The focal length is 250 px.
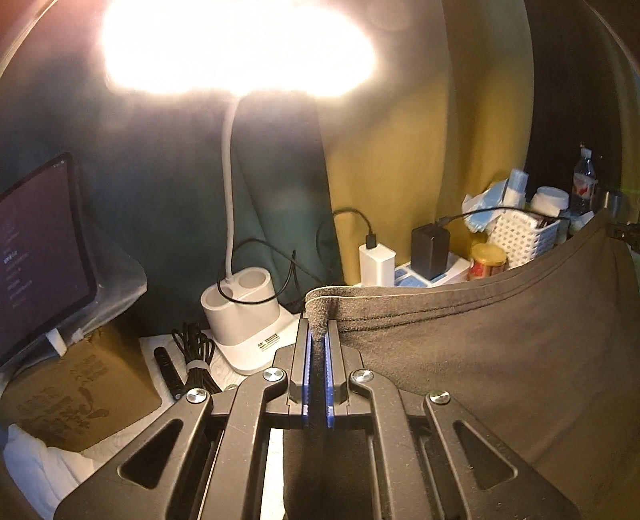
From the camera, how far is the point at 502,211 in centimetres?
27.5

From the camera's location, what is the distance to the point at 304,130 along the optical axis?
0.223 m

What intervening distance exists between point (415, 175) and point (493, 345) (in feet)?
0.690

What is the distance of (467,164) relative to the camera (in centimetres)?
31.0

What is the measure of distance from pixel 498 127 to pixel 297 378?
0.378 metres

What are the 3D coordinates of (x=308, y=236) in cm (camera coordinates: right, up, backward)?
(-1.1, 3.4, -29.5)

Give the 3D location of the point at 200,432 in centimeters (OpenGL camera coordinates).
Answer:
(-3.1, -4.5, -4.9)

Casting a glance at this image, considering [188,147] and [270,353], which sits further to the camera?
[270,353]

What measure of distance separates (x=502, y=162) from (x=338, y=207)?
0.256 meters

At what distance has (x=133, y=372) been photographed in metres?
0.177

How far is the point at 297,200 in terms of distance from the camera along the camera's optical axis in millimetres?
265

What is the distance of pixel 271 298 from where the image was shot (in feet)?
0.931

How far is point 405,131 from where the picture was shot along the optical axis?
0.229 metres

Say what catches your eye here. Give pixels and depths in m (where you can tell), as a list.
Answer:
- dark grey garment (499,328): 0.141 m
- coiled black cable (196,360)
- cardboard box (76,392)
- tablet (40,240)

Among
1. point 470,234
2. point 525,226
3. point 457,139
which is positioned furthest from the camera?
point 470,234

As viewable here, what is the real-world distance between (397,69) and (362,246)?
21.4 cm

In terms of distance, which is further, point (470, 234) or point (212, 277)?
point (470, 234)

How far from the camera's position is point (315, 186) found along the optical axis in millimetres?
263
